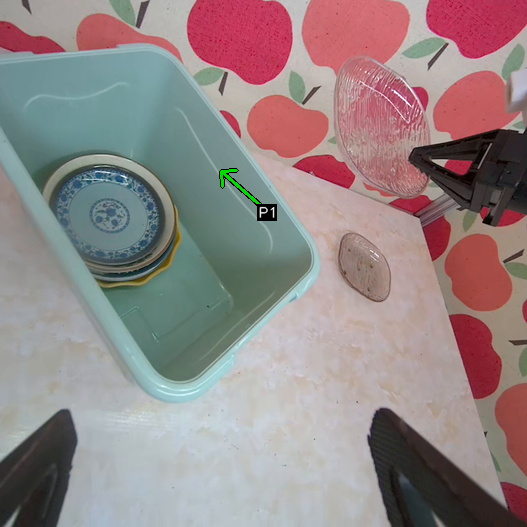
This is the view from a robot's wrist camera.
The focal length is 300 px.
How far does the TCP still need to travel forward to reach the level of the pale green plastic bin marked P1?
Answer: 36.8 cm
